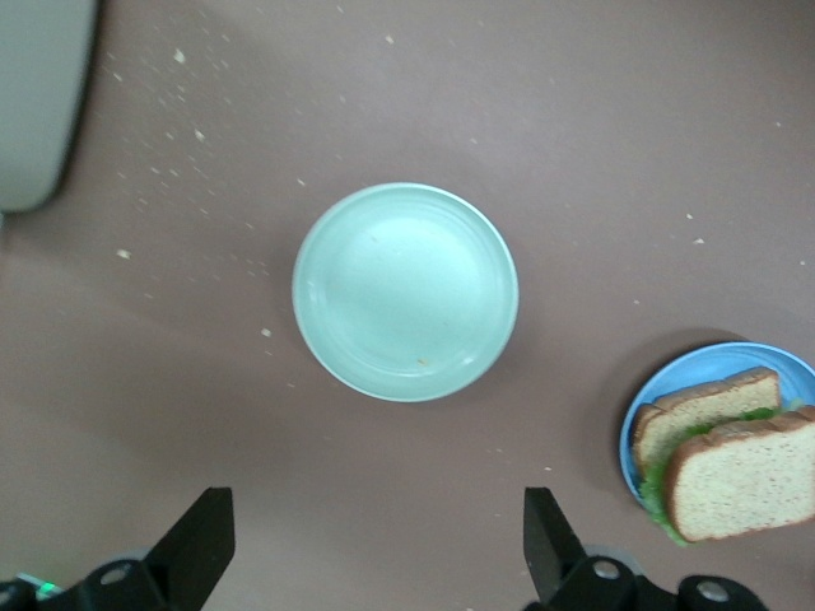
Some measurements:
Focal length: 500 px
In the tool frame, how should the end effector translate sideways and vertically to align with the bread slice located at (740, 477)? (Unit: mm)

right: 293 mm; down: 104 mm

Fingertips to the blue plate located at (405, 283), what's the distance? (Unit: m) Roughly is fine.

approximately 0.30 m

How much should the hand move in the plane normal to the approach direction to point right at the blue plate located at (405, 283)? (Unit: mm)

right: 4 mm; up: 62 mm

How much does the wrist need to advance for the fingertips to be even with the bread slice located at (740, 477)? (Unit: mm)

approximately 249 mm

